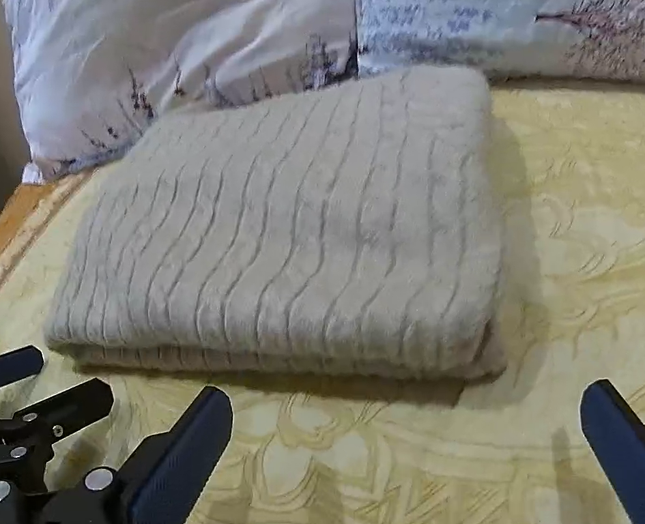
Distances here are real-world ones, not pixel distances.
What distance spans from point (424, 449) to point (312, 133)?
0.496ft

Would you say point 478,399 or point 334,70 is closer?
point 478,399

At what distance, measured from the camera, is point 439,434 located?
0.420 feet

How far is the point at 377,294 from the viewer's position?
129 millimetres

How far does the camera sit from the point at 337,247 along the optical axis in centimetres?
15.2

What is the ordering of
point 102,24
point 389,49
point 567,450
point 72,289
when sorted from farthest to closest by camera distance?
1. point 102,24
2. point 389,49
3. point 72,289
4. point 567,450

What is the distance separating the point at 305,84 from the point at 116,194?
209 millimetres

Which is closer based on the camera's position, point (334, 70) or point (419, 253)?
point (419, 253)

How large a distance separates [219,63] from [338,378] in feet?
1.04

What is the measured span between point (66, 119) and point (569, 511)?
21.91 inches

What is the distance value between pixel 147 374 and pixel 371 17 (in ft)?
0.98

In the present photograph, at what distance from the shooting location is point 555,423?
11.4 centimetres

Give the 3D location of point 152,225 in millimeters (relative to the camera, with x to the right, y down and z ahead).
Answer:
(-82, -17, 191)

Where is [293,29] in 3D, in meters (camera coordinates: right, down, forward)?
(-0.034, -0.200, 0.327)

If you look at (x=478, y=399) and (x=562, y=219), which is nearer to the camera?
(x=478, y=399)

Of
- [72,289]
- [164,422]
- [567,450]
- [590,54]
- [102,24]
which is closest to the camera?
[567,450]

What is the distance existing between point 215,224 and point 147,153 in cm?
10.5

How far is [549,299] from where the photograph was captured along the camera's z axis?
0.15 metres

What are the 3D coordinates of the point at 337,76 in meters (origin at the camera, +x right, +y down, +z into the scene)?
(0.008, -0.164, 0.350)

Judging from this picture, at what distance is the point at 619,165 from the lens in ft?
0.60

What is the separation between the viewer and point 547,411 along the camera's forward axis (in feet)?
0.39

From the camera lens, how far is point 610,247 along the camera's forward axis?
0.498 ft

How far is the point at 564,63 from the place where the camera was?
0.25 m
